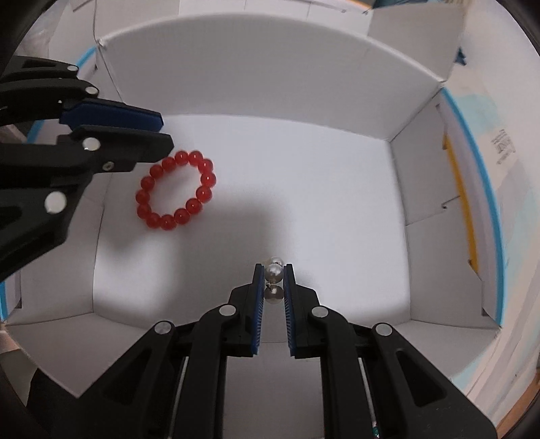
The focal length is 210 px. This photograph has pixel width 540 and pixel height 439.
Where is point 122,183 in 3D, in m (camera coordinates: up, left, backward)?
(0.036, 0.152, -0.163)

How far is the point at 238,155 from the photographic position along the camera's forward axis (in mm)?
190

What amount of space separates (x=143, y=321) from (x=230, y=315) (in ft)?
0.413

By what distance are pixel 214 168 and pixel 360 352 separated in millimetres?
179

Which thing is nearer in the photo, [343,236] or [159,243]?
[159,243]

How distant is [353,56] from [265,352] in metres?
0.246

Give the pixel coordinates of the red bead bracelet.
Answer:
[174,189]

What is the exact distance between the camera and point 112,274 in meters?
0.142

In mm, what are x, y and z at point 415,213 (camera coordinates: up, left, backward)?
(6, -148, -183)

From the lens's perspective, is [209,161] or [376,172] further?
[376,172]

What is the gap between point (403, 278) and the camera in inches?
7.19

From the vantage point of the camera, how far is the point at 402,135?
0.199 m

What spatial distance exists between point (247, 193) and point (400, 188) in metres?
0.174

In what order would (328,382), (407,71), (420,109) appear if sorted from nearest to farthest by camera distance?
1. (328,382)
2. (407,71)
3. (420,109)

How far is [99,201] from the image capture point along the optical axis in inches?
5.81

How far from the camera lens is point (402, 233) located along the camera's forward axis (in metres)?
0.196

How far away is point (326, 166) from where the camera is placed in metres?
0.202

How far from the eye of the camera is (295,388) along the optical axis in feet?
0.266
